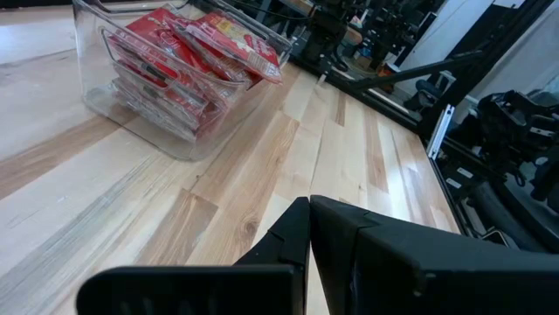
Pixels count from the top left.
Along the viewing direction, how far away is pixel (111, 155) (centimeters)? It's roughly 26.4 cm from the lens.
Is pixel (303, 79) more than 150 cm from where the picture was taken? No
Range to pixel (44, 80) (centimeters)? The depth is 29.9 cm.
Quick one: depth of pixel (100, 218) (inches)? Around 8.4 in.
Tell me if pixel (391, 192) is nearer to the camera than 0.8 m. Yes
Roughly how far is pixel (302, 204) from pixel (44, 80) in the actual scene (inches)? Somewhere around 13.5 in.
